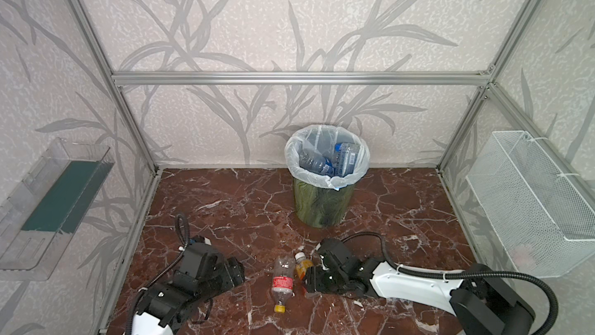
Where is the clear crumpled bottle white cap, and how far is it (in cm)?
(310, 159), 97.8 cm
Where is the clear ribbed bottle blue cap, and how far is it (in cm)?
(348, 153), 91.3 cm
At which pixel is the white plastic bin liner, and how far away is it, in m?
(326, 135), 0.988 m
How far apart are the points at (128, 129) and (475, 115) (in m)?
1.227
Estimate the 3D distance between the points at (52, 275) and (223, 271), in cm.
32.8
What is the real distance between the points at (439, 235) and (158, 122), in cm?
107.3
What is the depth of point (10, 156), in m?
0.637
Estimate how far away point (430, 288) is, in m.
0.518
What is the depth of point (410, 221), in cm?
107.7
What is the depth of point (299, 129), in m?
0.970
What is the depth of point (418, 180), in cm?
120.5
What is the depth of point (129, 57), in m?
0.936
